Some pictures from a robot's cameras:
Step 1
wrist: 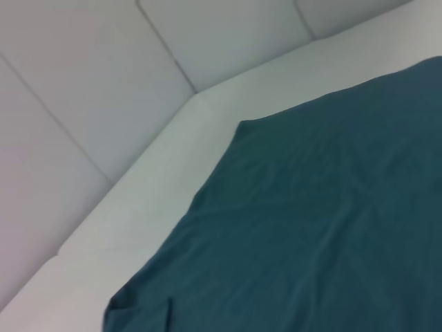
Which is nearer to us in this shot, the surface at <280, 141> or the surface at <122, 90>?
The surface at <280, 141>.
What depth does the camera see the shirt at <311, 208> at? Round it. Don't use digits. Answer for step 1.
Forty-six centimetres.
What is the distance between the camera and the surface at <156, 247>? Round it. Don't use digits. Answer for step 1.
Sixty centimetres.
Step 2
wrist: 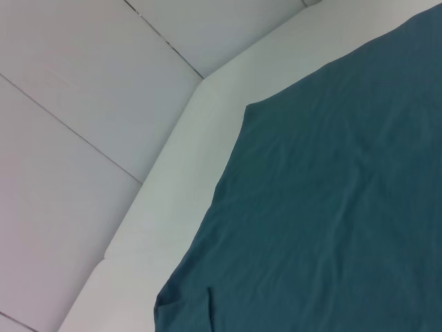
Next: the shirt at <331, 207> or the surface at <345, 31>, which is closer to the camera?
The shirt at <331, 207>.
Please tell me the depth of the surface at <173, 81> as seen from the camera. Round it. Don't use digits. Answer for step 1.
One hundred fourteen centimetres.
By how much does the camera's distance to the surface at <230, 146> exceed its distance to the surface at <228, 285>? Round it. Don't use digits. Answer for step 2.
Twenty-six centimetres.
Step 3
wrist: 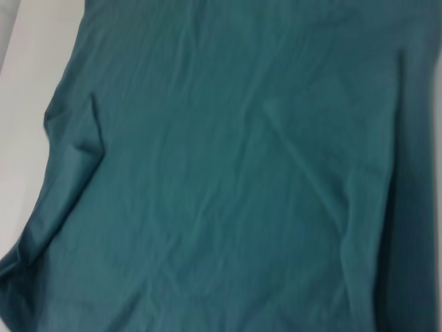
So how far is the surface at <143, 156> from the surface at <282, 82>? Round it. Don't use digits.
Seventeen centimetres.
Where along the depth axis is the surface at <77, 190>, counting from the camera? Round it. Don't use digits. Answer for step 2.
Ninety-one centimetres.
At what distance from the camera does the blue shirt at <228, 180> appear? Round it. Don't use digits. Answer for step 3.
Thirty-two centimetres.
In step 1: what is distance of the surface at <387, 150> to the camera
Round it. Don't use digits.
Forty-six centimetres.
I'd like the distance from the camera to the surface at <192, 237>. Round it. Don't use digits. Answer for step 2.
Sixty-five centimetres.
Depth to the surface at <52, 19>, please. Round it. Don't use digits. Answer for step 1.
Ninety-one centimetres.
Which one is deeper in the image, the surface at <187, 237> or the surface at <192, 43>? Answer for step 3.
The surface at <192, 43>.
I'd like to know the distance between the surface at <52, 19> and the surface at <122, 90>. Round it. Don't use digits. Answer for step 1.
Twenty-one centimetres.
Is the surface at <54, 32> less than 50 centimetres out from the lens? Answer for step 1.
No.
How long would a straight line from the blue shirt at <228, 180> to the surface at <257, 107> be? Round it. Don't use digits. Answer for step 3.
Six centimetres.
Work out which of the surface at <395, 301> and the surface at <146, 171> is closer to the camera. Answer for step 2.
The surface at <395, 301>.
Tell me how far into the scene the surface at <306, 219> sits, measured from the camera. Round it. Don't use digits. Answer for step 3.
Twenty-six centimetres.
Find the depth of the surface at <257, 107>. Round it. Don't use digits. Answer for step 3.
Thirty-two centimetres.
